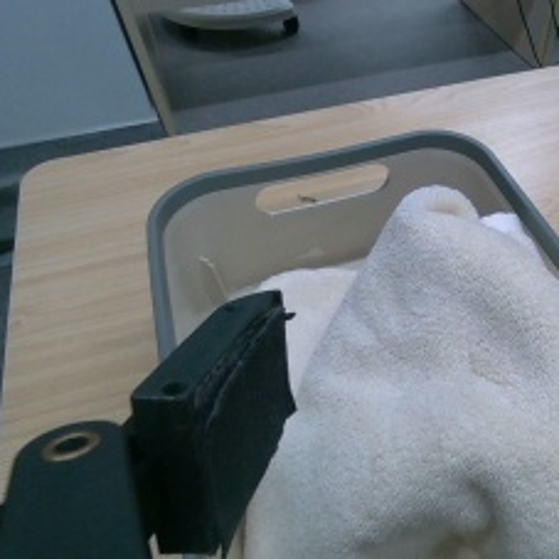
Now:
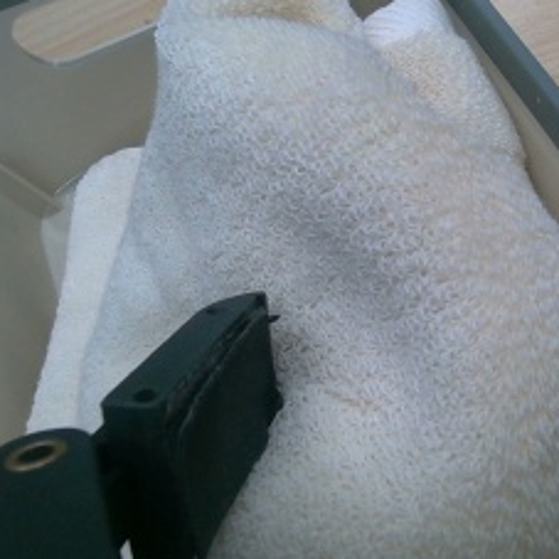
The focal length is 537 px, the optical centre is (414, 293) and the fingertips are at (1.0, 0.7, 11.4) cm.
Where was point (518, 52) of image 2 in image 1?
out of view
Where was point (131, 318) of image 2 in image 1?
[352, 350]
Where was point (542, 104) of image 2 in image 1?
out of view
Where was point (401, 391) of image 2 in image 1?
[524, 377]
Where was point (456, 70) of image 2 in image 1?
[532, 250]
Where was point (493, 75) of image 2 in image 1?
[544, 257]
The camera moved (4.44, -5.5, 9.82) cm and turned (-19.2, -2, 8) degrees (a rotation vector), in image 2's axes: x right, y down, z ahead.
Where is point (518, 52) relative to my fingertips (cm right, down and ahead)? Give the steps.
In image 1: out of view, so can't triangulate
Depth by eye: about 14.5 cm
Right of the camera = (x - centre x) * depth / focal length = (518 - 414) * 14.5 / 537 = 2.8 cm
Down from the camera = (y - centre y) * depth / focal length = (52 - 293) * 14.5 / 537 = -6.5 cm
Offset = (right, down, depth) - fingertips = (2.8, -6.5, 14.5) - (1.0, 0.7, 11.4) = (1.8, -7.2, 3.1) cm
Between the fingers? no
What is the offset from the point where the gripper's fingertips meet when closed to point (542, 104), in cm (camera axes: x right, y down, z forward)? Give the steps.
In image 1: out of view, so can't triangulate
Depth by eye: about 14.1 cm
Right of the camera = (x - centre x) * depth / focal length = (542 - 414) * 14.1 / 537 = 3.4 cm
Down from the camera = (y - centre y) * depth / focal length = (104 - 293) * 14.1 / 537 = -5.0 cm
Offset = (right, down, depth) - fingertips = (3.4, -5.0, 14.1) - (1.0, 0.7, 11.4) = (2.4, -5.7, 2.7) cm
Between the fingers? no
